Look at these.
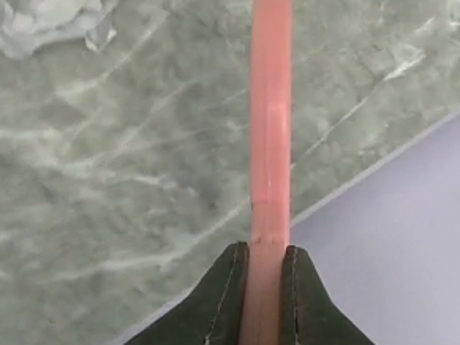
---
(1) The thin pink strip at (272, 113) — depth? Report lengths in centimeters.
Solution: About 15.1cm
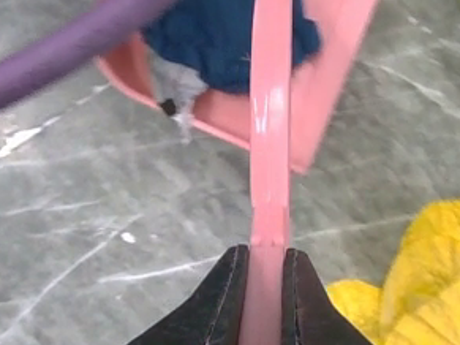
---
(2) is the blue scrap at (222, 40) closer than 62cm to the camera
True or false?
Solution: True
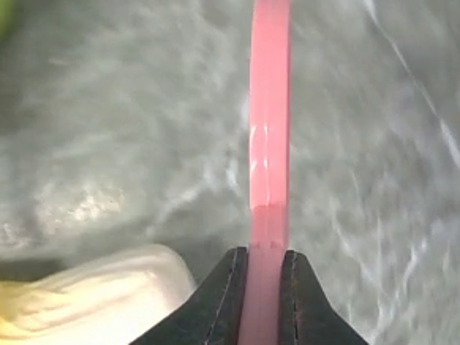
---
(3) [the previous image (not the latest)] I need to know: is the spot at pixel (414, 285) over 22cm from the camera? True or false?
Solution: True
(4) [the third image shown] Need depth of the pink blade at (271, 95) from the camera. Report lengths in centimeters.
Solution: About 15.6cm
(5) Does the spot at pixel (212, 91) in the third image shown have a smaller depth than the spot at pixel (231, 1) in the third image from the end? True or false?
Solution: False
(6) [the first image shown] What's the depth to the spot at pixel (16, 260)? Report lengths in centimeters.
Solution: About 33.0cm
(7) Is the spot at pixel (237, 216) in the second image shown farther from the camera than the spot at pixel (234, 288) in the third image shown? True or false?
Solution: True
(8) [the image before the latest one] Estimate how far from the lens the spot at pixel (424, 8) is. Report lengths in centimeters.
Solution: About 39.3cm
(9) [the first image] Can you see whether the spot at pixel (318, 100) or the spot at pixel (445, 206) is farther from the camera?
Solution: The spot at pixel (445, 206)
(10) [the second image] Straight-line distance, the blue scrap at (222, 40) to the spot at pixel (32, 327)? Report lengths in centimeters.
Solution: About 21.8cm
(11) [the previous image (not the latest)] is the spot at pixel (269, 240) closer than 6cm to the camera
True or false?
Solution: False
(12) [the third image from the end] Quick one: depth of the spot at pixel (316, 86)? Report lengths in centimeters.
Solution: About 36.5cm
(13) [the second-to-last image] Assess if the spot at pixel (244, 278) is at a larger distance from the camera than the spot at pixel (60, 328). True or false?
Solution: False
